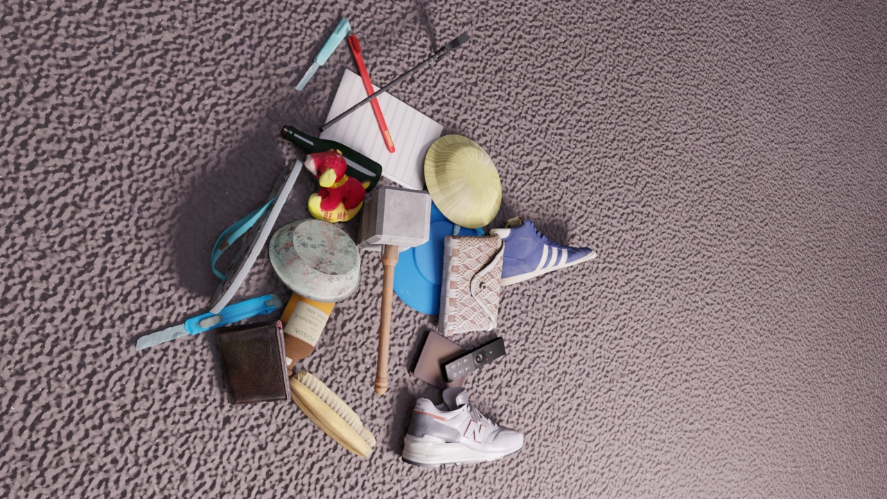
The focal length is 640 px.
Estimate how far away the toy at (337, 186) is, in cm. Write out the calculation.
Edge pixels: (336, 149), (336, 222)
Physical span across the line of sight ≈ 11.9 cm
Span in pixels = 222 − 149 = 73 px
Depth = focal length × physical span / span in pixels = 640 × 11.9 / 73 = 104.3 cm
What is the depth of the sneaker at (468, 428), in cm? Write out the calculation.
Edge pixels: (404, 444), (523, 434)
Physical span across the line of sight ≈ 21.3 cm
Span in pixels = √((523 − 404)² + (444 − 434)²) = 119 px
Depth = focal length × physical span / span in pixels = 640 × 21.3 / 119 = 114.6 cm
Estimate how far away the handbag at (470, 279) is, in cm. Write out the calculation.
Edge pixels: (475, 237), (467, 332)
Physical span across the line of sight ≈ 17.4 cm
Span in pixels = √((475 − 467)² + (332 − 237)²) = 95 px
Depth = focal length × physical span / span in pixels = 640 × 17.4 / 95 = 117.2 cm
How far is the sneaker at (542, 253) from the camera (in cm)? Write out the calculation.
Edge pixels: (501, 277), (596, 253)
Physical span across the line of sight ≈ 19.4 cm
Span in pixels = √((596 − 501)² + (277 − 253)²) = 98 px
Depth = focal length × physical span / span in pixels = 640 × 19.4 / 98 = 126.7 cm
